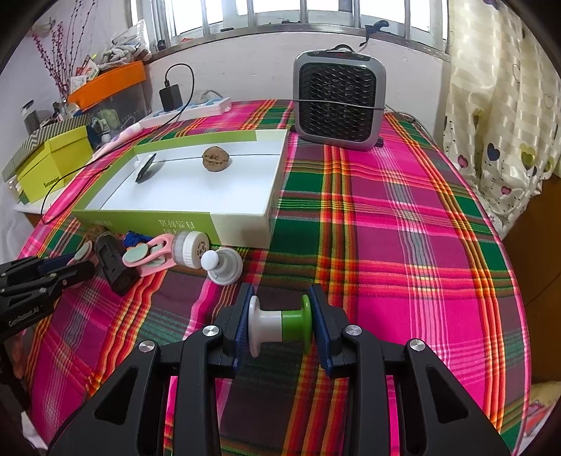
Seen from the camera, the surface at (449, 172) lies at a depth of two hundred thirty-four millimetres.
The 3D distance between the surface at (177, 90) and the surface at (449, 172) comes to six hundred two millimetres.
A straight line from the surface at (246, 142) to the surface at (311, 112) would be ninety-one millimetres long.
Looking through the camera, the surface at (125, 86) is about three hundred eighty-nine millimetres away.
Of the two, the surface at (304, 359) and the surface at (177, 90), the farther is the surface at (177, 90).
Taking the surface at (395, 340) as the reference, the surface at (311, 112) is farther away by one hundred twenty-nine millimetres.
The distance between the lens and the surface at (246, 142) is two hundred forty-six millimetres.
